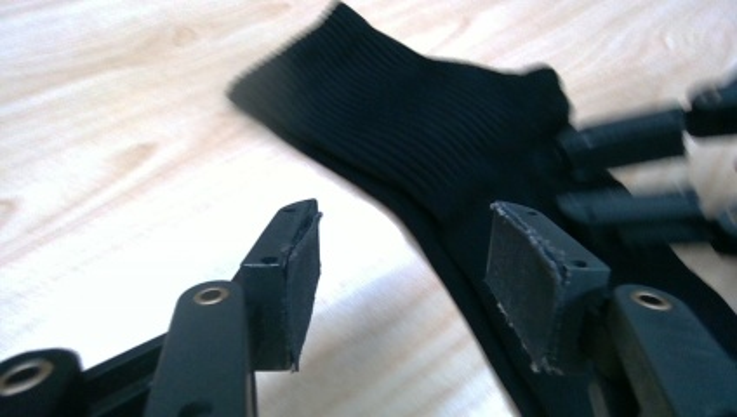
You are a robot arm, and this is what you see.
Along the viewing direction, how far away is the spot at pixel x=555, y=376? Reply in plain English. From the lens, the spot at pixel x=555, y=376 is about 109 mm away.
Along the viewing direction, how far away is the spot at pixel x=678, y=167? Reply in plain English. From the lens, the spot at pixel x=678, y=167 is about 179 mm away.
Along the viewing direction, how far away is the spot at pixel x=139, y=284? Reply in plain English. From the lens, the spot at pixel x=139, y=284 is about 127 mm away.
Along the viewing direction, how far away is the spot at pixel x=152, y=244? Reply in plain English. From the lens, the spot at pixel x=152, y=244 is about 135 mm away.
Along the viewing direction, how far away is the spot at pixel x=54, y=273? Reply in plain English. From the lens, the spot at pixel x=54, y=273 is about 126 mm away.
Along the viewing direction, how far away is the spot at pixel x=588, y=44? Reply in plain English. From the lens, the spot at pixel x=588, y=44 is about 220 mm away.
